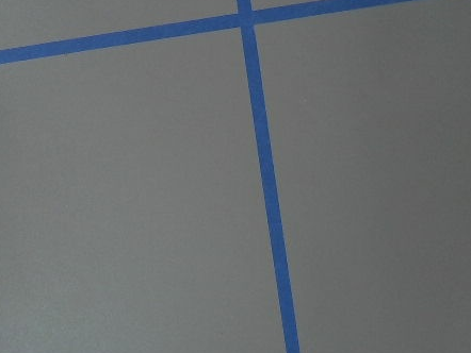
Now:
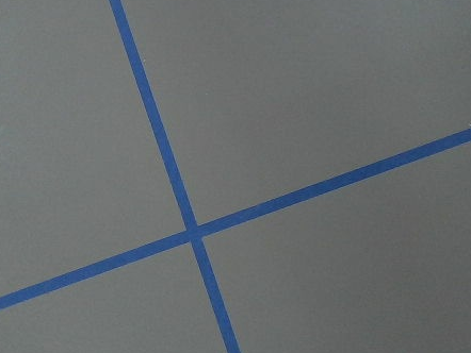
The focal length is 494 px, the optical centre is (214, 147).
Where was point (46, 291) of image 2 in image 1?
[67, 52]
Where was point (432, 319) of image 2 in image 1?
out of view
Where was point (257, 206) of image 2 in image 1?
[326, 1]
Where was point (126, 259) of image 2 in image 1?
[163, 33]
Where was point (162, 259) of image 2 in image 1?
[205, 41]
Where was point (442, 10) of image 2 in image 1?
out of view
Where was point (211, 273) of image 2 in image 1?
[257, 67]
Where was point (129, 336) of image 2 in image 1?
[153, 117]
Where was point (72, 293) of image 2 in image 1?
[97, 60]
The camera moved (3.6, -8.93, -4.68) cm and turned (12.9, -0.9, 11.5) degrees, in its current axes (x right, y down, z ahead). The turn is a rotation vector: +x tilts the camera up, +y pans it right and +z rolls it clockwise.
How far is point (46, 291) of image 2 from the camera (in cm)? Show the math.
Same point in image 1: (67, 52)
Lens distortion: small
Corrected for the turn = (67, 52) rotated by (-12.9, 0.9, -11.5) degrees = (72, 194)
Parallax in y = 194 − 291 = -97 px
Pixels from centre = 194 − 147 = 47 px
Depth = (focal length × move down − pixels from centre × move ahead) ÷ parallax = (494 × (-8.93) − 47 × (-4.68)) ÷ (-97) = (-4411.42 − (-219.96)) ÷ (-97) = -4191.46 ÷ (-97) = 43.2 cm
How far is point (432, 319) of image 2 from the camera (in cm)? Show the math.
Same point in image 1: out of view, so can't triangulate
Estimated depth ≈ 39.9 cm
